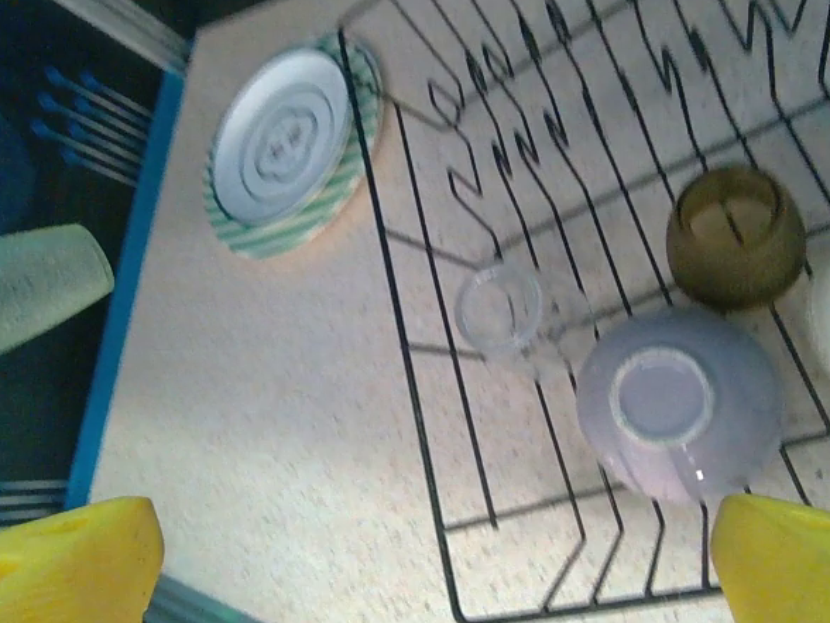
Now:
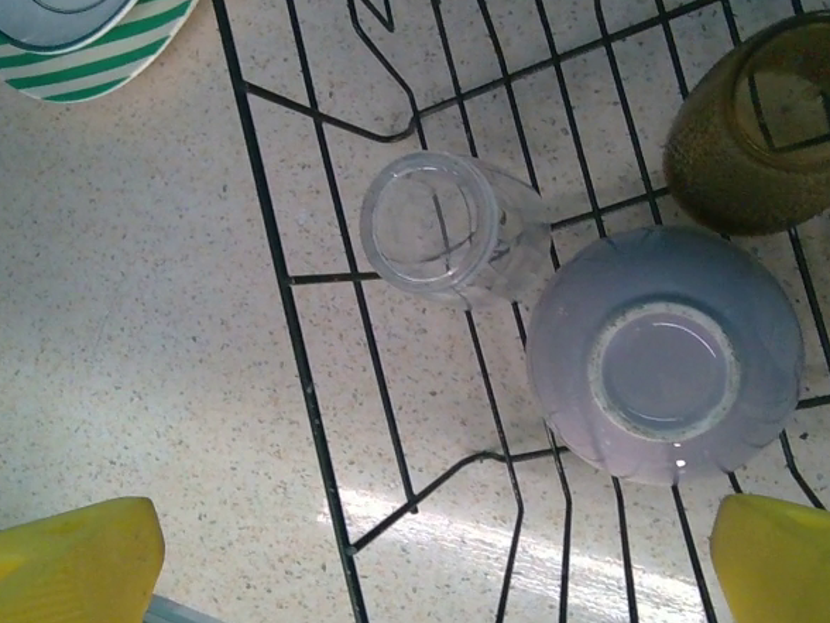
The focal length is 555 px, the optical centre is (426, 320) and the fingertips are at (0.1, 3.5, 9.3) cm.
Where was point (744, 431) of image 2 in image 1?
[730, 443]
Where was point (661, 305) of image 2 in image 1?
[654, 351]
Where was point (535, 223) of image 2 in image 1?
[581, 313]
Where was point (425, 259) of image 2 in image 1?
[498, 331]
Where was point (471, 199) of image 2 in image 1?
[526, 290]
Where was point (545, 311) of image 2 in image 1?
[585, 368]
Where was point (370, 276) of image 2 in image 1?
[465, 356]
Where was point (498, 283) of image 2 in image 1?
[554, 351]
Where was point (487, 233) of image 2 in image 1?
[535, 306]
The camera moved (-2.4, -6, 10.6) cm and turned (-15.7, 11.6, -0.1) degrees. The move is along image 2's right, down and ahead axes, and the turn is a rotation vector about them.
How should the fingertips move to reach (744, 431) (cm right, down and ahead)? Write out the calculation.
Same point in image 1: (730, 443)
Lens distortion: small
Corrected for the turn = (730, 443) rotated by (15.7, -11.6, 0.1) degrees = (592, 285)
Shift in x = 592 - 744 = -152 px
Pixels from centre = 592 - 426 = 166 px
Depth = (focal length × move right - pixels from centre × move ahead) / shift = (555 × (-2.4) - 166 × 10.6) / (-152) = (-1332 - 1759.6) / (-152) = -3091.6 / (-152) = 20.3 cm
Right of the camera ≈ 11.8 cm
Down from the camera ≈ 4.1 cm
From the fingertips = (right, down, depth) - fingertips = (11.8, 4.1, 20.3) - (0.1, 3.5, 9.3) = (11.7, 0.6, 11.0) cm
Would the fingertips close on that exact spot? no
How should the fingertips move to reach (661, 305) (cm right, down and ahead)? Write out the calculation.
Same point in image 1: (654, 351)
Lens distortion: small
Corrected for the turn = (654, 351) rotated by (15.7, -11.6, 0.1) degrees = (534, 199)
Shift in x = 534 - 661 = -127 px
Pixels from centre = 534 - 426 = 108 px
Depth = (focal length × move right - pixels from centre × move ahead) / shift = (555 × (-2.4) - 108 × 10.6) / (-127) = (-1332 - 1144.8) / (-127) = -2476.8 / (-127) = 19.5 cm
Right of the camera = (x - centre x) × depth / focal length = (661 - 426) × 19.5 / 555 = 8.3 cm
Down from the camera = (y - centre y) × depth / focal length = (305 - 320) × 19.5 / 555 = -0.5 cm
From the fingertips = (right, down, depth) - fingertips = (8.3, -0.5, 19.5) - (0.1, 3.5, 9.3) = (8.2, -4.0, 10.2) cm
Would the fingertips close on that exact spot? no
